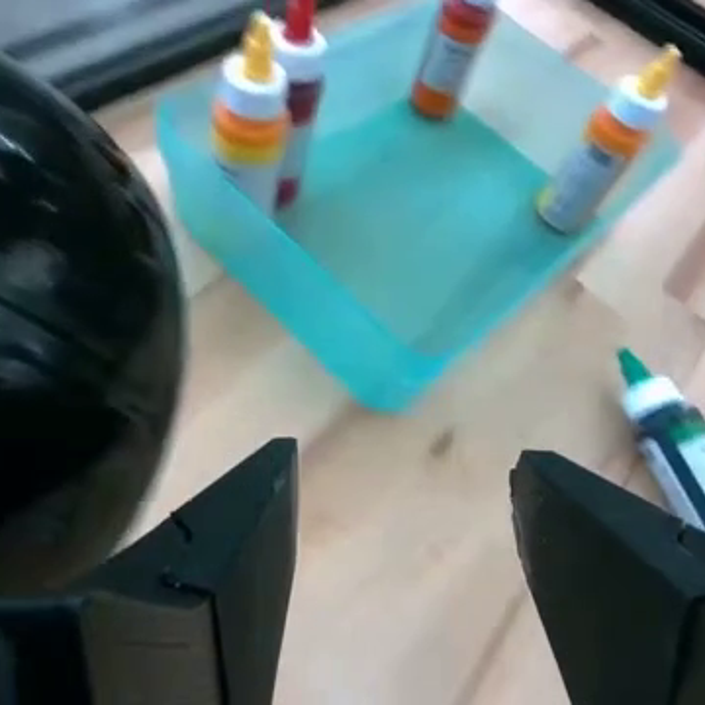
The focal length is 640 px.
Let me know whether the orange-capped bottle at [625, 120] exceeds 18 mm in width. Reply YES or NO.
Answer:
YES
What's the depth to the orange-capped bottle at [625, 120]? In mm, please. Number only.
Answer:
340
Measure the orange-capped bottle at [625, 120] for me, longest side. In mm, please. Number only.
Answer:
116
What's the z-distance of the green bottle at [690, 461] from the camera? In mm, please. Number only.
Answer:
302
